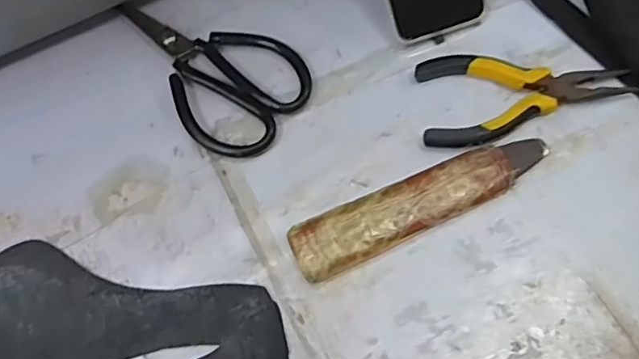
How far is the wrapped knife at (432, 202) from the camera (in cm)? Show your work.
Opposite edges: (295, 260), (544, 144)
Real size across the line of sight: about 19.0 cm
Apparent size = sqrt((544 - 295)^2 + (260 - 144)^2) = 275 px
Focal length: about 590 px
Depth = focal length * real size / apparent size = 590 * 19.0 / 275 = 40.8 cm
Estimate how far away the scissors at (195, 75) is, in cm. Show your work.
Opposite edges: (125, 16), (303, 58)
Real size across the line of sight: about 13.9 cm
Apparent size = sqrt((303 - 125)^2 + (58 - 16)^2) = 183 px
Depth = focal length * real size / apparent size = 590 * 13.9 / 183 = 44.8 cm
